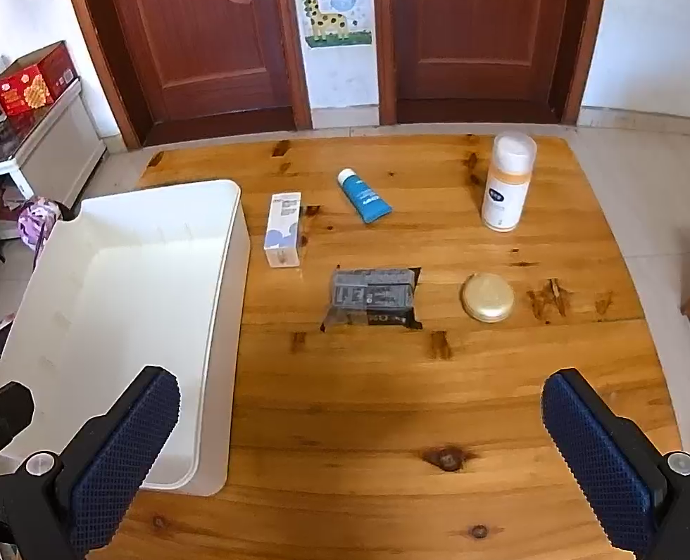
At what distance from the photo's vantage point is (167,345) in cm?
42.3

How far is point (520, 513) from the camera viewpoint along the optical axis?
29.7cm

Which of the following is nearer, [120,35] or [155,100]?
[120,35]

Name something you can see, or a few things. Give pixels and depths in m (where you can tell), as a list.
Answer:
- dark flat packet [372, 299]: 0.400 m
- large empty white bin [221, 331]: 0.361 m
- round gold case [486, 297]: 0.409 m
- wooden table [390, 401]: 0.372 m
- orange band [510, 180]
- small white box [282, 228]: 0.461 m

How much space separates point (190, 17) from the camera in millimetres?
1511

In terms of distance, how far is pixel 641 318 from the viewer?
38.6 centimetres

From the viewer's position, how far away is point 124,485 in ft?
0.256

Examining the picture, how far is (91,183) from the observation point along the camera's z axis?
1.701 m

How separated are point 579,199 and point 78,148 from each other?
1.897 m

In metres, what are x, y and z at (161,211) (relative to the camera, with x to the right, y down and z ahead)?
(-0.214, -0.077, 0.467)

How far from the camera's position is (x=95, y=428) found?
0.078 metres

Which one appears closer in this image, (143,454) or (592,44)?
(143,454)

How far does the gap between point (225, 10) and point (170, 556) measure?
184.1cm

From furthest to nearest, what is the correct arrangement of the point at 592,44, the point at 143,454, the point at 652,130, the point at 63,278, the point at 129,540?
the point at 652,130 > the point at 592,44 > the point at 63,278 > the point at 129,540 > the point at 143,454

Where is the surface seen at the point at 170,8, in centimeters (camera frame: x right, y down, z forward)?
(-76.4, -113.6, 146.8)

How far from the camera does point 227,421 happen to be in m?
0.357

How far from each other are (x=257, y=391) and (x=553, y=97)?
1.951m

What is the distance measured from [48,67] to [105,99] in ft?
1.111
